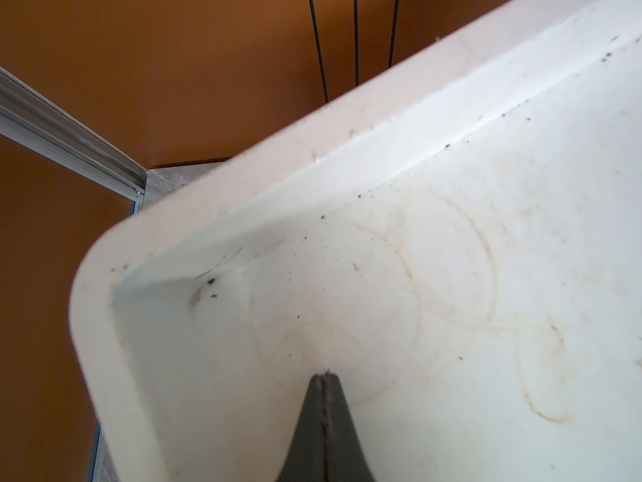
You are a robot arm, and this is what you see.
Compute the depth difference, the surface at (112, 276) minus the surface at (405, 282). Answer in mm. -23
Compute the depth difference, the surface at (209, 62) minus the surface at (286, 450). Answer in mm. 179
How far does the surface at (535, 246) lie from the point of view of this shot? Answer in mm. 95
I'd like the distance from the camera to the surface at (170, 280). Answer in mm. 95
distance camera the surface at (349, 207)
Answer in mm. 105
